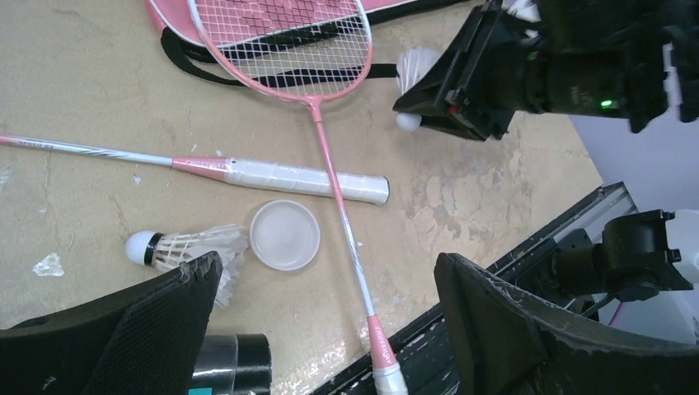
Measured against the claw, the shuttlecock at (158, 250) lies left.
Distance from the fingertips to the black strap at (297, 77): 0.291 m.
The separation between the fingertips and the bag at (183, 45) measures 0.292 m.
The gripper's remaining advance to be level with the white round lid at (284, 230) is 0.123 m.
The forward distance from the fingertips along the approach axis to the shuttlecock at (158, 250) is 0.066 m.
